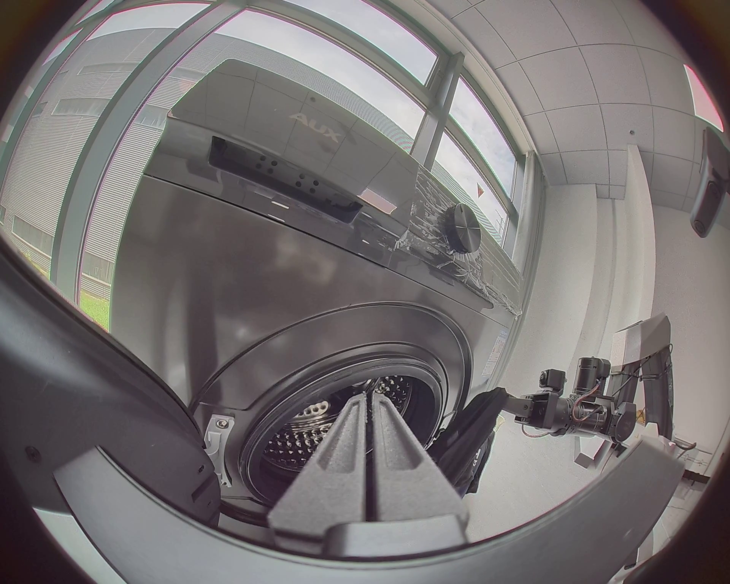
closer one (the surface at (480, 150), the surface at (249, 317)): surface at (249, 317)
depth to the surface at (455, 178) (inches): 49
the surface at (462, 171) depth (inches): 50
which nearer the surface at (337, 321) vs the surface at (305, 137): surface at (305, 137)
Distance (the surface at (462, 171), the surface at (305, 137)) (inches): 63
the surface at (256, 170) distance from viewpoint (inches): 4
